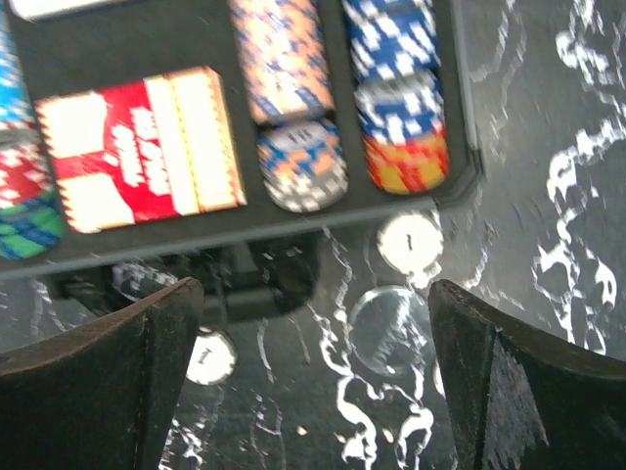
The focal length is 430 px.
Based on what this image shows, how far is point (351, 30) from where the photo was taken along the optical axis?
0.650 feet

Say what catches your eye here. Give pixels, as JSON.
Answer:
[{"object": "clear round disc", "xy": [387, 323]}]

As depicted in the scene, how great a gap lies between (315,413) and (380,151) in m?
0.19

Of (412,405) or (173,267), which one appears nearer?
(173,267)

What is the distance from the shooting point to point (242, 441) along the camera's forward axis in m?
0.30

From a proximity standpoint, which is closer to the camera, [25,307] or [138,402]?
[138,402]

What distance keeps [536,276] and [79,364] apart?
258 millimetres

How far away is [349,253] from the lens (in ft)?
0.89

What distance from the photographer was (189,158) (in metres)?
0.21

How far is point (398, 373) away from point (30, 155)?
24.8 cm

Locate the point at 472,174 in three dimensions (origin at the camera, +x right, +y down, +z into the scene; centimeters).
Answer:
(7.9, -3.0, 20.5)

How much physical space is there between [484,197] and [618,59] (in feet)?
0.36

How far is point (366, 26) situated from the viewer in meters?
0.19

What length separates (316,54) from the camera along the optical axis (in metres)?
0.20

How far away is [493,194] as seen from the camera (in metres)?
0.26

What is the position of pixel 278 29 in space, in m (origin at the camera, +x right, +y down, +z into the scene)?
(-0.015, -0.091, 0.189)

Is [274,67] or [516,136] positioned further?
[516,136]

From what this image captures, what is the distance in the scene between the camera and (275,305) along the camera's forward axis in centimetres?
26.0
